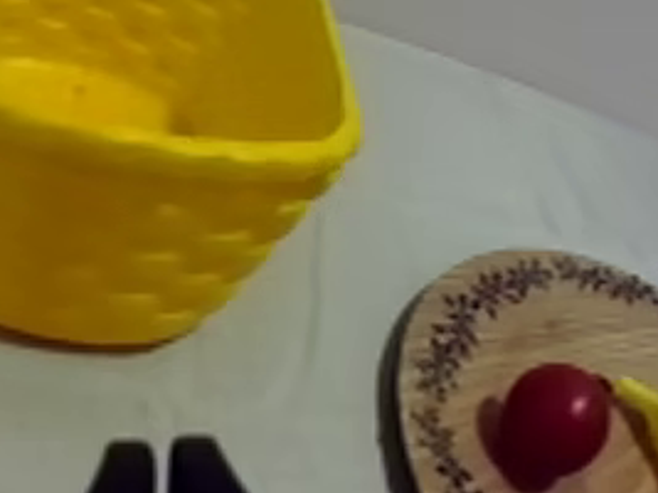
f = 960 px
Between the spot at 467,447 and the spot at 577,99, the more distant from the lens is the spot at 577,99.
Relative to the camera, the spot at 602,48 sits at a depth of 76.1 centimeters.
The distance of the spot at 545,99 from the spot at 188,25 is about 37.1 centimeters.
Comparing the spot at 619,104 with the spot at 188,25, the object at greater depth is the spot at 619,104.
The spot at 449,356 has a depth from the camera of 45.2 centimeters.
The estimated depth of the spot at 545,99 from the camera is 77.1 centimeters.
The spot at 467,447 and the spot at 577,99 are 45.7 centimeters apart.
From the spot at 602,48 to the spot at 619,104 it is 5.8 centimeters.
